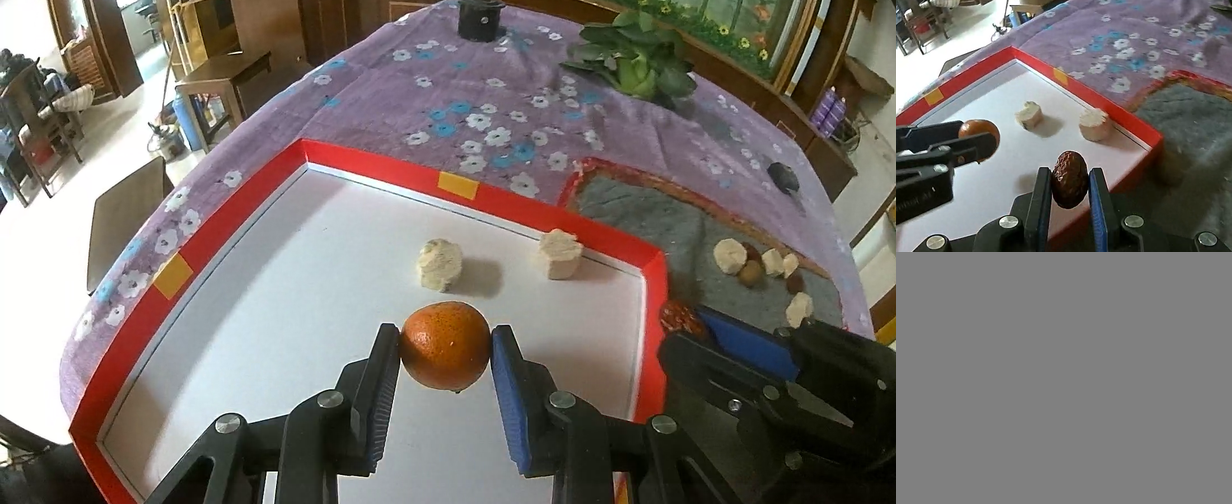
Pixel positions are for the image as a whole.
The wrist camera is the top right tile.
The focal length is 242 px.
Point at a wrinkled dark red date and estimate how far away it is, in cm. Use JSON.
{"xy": [1069, 180], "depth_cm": 11.1}
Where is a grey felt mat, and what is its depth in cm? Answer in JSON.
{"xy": [1219, 142], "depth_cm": 17.5}
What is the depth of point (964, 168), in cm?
21.7
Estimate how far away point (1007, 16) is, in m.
2.219
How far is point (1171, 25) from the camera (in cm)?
33.0
